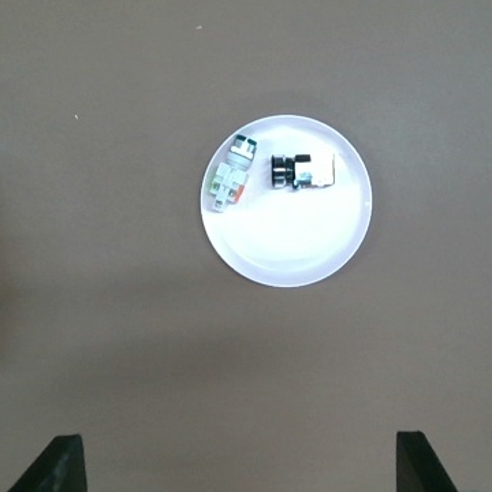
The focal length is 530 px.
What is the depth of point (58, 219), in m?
0.594
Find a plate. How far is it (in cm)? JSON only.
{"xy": [286, 256], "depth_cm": 58.9}
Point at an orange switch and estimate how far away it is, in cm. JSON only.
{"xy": [298, 172], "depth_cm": 57.4}
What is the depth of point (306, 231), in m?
0.586
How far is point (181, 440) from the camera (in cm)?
61.5
